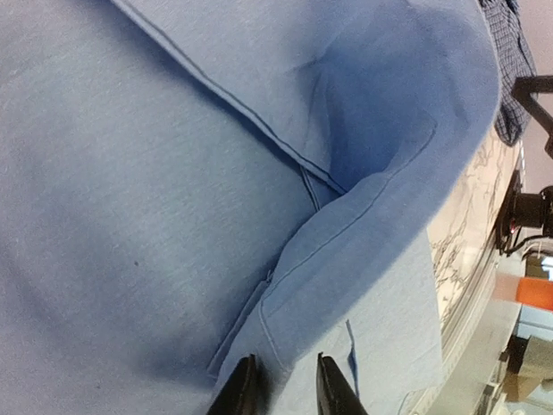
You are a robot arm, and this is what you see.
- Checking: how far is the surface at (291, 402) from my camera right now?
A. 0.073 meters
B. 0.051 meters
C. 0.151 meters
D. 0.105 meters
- C.
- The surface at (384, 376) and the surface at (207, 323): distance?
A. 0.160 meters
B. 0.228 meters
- A.
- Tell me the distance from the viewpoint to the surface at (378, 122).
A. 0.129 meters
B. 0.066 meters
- A.
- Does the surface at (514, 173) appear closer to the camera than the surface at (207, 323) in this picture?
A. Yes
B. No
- B.
